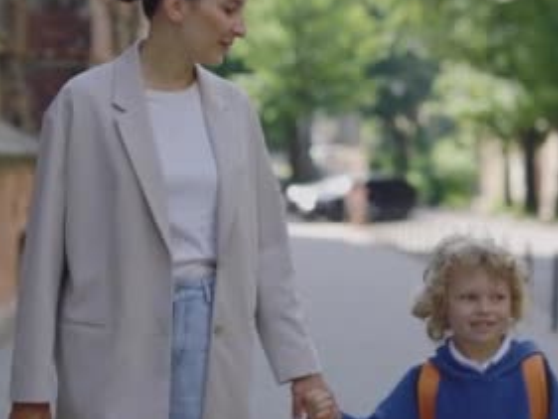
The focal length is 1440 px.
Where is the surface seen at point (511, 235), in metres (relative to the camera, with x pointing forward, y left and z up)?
(37.06, -5.85, -0.65)

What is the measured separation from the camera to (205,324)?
3357 millimetres

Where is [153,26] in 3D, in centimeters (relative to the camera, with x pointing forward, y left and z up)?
(345, 30, 44)

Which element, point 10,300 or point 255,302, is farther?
point 10,300

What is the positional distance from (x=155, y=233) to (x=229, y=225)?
0.19m

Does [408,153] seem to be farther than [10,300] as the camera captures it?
Yes

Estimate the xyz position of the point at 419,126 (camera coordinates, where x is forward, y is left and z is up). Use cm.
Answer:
(7353, -708, 421)

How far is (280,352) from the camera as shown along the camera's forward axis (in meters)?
3.60

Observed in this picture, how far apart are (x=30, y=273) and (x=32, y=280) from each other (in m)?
0.02

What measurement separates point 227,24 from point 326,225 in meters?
42.1

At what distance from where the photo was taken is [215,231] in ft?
11.1

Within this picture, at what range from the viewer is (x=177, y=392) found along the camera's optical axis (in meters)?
3.37

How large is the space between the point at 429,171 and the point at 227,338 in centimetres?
6290

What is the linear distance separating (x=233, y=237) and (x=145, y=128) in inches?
13.0

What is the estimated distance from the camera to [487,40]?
44895 mm

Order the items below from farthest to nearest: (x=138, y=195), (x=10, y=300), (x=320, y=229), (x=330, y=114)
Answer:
(x=330, y=114) → (x=320, y=229) → (x=10, y=300) → (x=138, y=195)

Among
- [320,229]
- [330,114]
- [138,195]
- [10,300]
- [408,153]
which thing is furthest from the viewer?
[408,153]

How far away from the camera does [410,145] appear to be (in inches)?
2898

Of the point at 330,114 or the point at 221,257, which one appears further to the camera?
the point at 330,114

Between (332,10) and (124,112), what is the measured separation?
56085 millimetres

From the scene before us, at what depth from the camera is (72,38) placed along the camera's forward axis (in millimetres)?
13734

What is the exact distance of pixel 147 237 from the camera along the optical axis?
3.26 m

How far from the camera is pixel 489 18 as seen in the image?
4512cm
